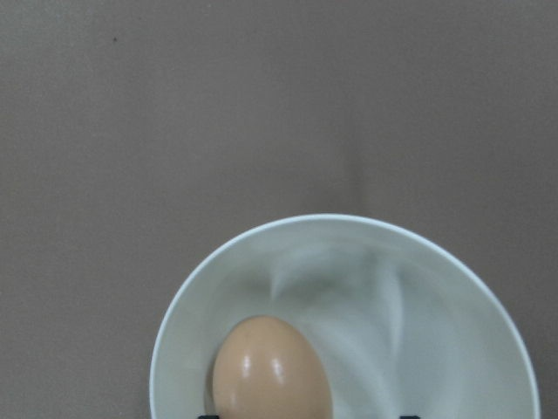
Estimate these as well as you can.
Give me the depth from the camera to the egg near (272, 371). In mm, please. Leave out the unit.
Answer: 148
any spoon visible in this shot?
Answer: No, no spoon in view.
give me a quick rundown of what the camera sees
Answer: A white bowl sits on a plain grey-brown surface with a brown egg inside it. The bowl is cut off at the bottom of the frame, where two small dark tips also poke in. The rest of the surface is mostly empty.
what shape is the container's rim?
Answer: The rim is round, though its lower part is cut off by the frame.
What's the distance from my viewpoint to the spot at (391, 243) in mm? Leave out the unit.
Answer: 155
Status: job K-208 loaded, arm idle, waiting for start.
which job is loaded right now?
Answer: Job K-208
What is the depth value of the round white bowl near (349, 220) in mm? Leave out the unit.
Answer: 155
